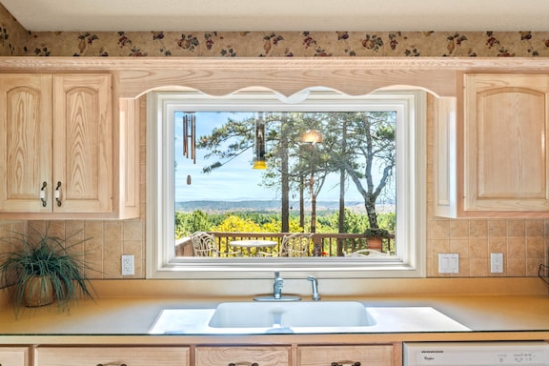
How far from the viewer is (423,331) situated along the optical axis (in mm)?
1994

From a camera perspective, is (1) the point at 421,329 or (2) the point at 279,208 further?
(2) the point at 279,208

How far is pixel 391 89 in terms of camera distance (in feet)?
8.79

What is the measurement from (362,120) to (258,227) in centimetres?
86

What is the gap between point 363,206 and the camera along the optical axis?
288 centimetres

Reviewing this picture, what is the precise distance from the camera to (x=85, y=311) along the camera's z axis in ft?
7.76

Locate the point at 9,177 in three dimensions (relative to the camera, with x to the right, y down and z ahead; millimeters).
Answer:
(-1232, -24, 2349)

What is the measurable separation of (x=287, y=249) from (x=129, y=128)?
3.62ft

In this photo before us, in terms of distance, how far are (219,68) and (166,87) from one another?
13.0 inches

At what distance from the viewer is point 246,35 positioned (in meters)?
2.68

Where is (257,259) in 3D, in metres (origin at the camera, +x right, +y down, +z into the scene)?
(-0.10, 0.44, 2.86)

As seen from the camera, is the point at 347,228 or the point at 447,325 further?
the point at 347,228

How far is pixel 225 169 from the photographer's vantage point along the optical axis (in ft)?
9.48

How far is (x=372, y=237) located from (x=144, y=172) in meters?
1.32

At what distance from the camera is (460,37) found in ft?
8.69

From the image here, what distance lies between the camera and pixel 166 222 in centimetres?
282

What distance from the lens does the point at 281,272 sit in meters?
2.67

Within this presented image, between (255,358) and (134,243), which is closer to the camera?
(255,358)

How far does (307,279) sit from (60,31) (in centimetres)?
185

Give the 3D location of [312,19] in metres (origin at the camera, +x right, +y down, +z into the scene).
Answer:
(0.19, -0.84, 2.57)

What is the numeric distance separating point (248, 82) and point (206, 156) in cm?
67
